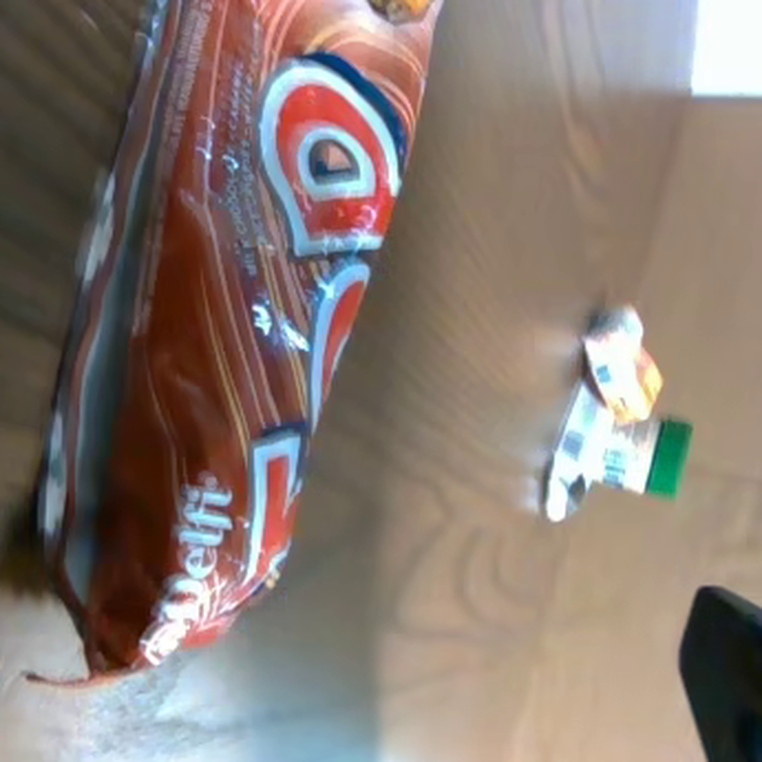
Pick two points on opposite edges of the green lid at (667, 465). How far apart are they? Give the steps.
Real span ~ 6.4 cm
Edge pixels: (660, 496), (678, 421)
Span in the image = sqrt((678 - 660)**2 + (496 - 421)**2) = 77 px
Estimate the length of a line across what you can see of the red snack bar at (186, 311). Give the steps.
Real span ~ 3.8 cm
Edge pixels: (83, 280), (336, 358)
Span in the image = sqrt((336 - 83)**2 + (358 - 280)**2) = 265 px
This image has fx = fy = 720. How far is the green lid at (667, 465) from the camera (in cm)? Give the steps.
Distance from the camera = focal length * real span / span in the image = 720 * 6.4 / 77 = 59.8 cm
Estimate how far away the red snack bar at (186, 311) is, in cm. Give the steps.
Distance from the camera = focal length * real span / span in the image = 720 * 3.8 / 265 = 10.3 cm
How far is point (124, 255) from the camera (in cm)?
9.5
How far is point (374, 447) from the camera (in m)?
0.209
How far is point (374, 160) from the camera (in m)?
0.111
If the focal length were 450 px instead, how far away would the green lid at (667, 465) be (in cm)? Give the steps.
Distance from the camera = focal length * real span / span in the image = 450 * 6.4 / 77 = 37.4 cm
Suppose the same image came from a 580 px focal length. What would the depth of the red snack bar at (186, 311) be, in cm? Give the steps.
Distance from the camera = focal length * real span / span in the image = 580 * 3.8 / 265 = 8.3 cm
